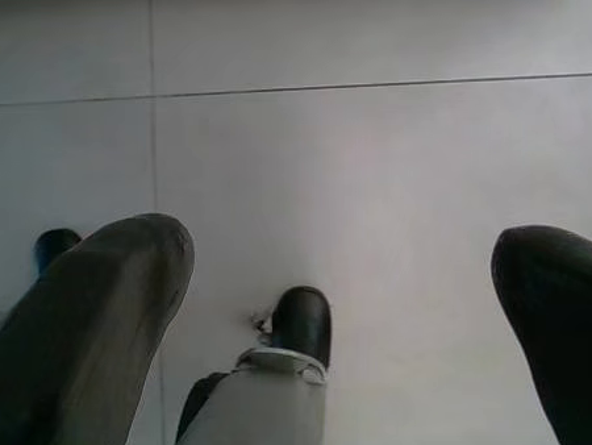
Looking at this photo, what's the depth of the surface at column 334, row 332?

634mm, roughly.

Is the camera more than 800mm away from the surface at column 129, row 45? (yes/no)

no

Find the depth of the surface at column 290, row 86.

Approximately 618mm.

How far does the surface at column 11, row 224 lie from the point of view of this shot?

About 666mm from the camera.

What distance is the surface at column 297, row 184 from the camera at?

Looks like 626mm.

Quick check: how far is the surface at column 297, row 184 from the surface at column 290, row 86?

117mm or so.

